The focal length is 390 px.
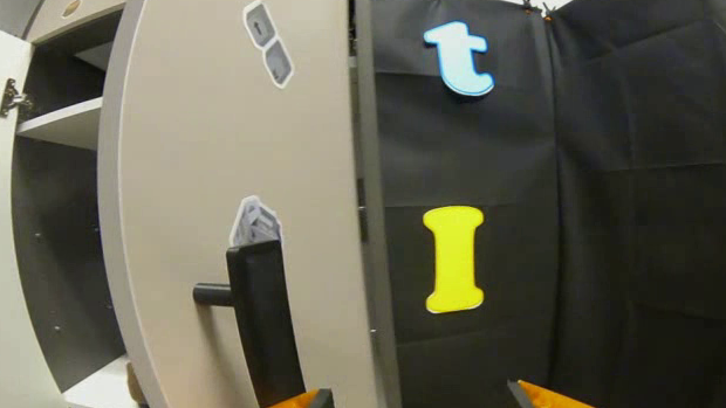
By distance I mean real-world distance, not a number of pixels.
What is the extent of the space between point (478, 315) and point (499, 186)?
43.9 cm

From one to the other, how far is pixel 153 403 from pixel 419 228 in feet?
3.024

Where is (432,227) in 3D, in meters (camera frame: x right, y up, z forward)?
(0.191, -0.073, 1.016)

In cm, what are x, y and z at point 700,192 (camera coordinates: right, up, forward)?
(72.0, 4.4, 56.8)

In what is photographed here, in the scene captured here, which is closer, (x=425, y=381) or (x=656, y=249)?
(x=656, y=249)

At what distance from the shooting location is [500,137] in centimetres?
106.3

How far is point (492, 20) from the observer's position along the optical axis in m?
1.102

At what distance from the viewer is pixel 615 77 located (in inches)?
32.02

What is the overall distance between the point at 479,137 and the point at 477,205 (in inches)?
9.04

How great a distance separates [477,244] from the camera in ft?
3.393

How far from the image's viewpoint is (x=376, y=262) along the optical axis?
13.81 inches

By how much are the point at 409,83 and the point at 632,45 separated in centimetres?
65.1

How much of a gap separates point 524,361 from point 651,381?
45.7 centimetres

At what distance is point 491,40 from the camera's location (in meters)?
1.089

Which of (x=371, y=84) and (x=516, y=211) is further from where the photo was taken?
(x=516, y=211)

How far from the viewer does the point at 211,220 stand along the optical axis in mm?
172

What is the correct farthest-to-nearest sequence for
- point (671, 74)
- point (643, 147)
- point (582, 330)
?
point (582, 330), point (643, 147), point (671, 74)

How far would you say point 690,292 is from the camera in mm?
578

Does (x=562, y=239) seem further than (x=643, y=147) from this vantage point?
Yes

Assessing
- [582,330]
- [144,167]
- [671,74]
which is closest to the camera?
[144,167]

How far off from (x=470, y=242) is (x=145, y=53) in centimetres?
100.5

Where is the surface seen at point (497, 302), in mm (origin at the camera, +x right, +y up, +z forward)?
(397, -333, 1035)

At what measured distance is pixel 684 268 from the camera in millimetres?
605
